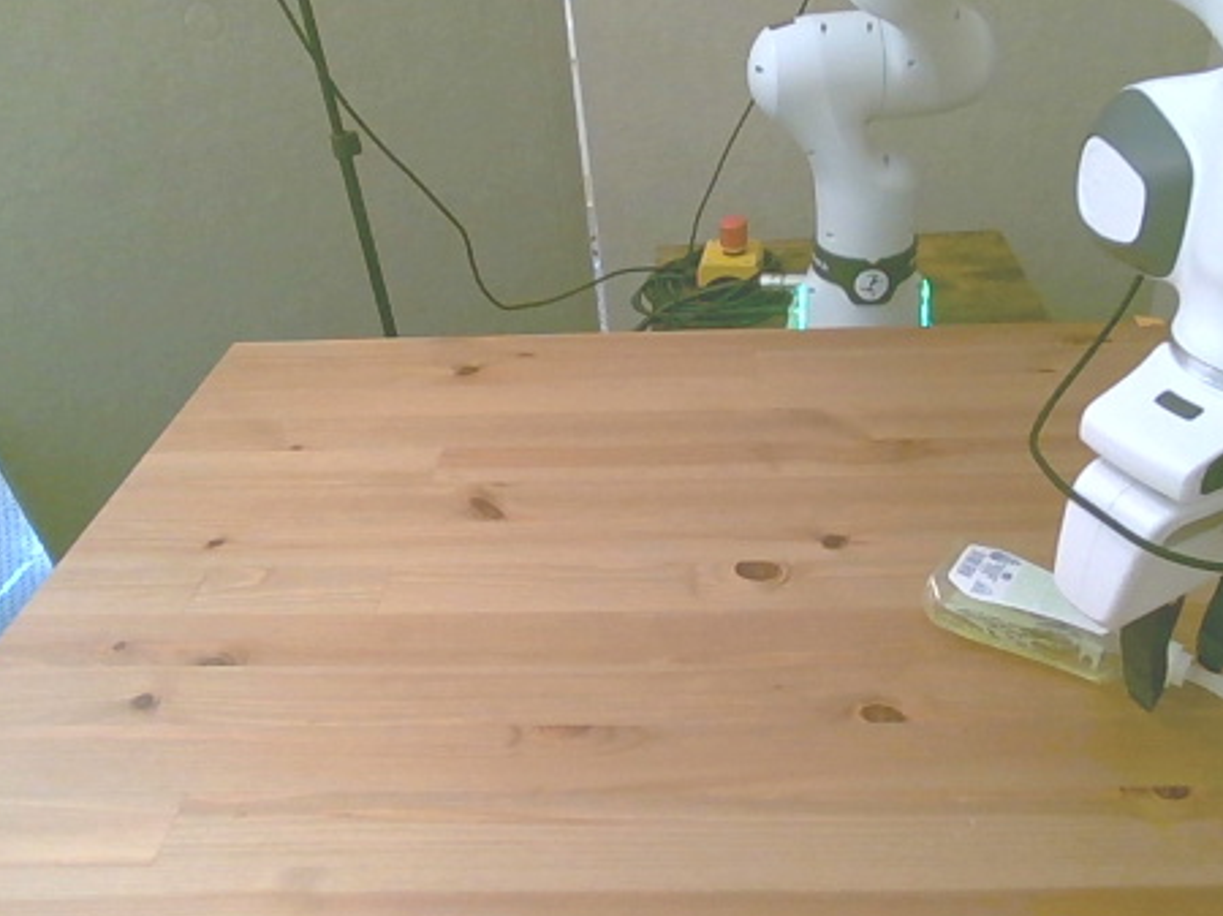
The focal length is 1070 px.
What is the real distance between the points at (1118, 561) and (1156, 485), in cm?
4.1
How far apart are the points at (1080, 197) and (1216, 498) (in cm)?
17.0
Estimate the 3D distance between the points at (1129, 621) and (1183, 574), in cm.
5.7
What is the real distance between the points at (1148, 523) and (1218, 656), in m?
0.19
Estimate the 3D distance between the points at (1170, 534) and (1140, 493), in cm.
3.7
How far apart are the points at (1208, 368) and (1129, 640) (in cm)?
17.1
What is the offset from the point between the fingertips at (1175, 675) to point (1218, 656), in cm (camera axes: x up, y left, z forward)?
1.0, -2.6, 0.3
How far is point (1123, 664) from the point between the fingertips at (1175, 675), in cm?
4.3
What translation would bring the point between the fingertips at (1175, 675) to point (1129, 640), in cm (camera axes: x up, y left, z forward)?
2.7, 4.0, -3.4
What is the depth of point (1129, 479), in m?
0.49
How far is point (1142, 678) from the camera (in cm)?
57.7
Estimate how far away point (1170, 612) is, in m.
0.55
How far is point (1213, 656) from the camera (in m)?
0.61
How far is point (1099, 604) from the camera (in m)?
0.50
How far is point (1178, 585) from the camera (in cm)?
52.1
